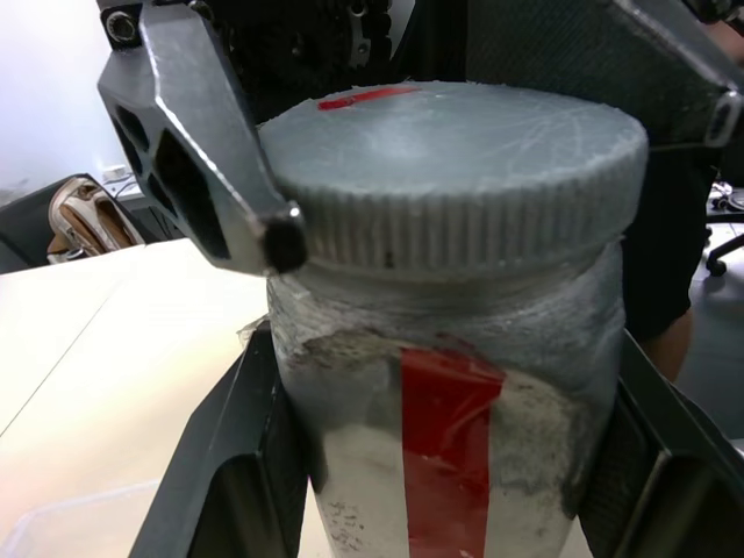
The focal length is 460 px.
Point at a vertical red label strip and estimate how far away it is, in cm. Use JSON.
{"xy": [450, 388], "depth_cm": 5.5}
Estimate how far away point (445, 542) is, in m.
0.067
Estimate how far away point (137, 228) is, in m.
1.025
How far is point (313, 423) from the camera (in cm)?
6.5
